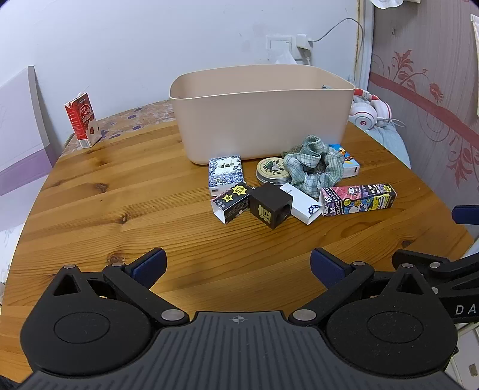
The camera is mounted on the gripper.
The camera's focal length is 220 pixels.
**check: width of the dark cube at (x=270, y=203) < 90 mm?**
Yes

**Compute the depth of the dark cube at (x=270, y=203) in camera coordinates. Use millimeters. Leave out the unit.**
247

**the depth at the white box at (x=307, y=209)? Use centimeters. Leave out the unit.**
25.8

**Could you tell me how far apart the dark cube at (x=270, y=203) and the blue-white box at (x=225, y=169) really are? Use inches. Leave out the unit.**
3.8

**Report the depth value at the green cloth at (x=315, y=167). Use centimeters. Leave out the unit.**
28.2

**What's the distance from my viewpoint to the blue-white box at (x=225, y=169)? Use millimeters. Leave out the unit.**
312

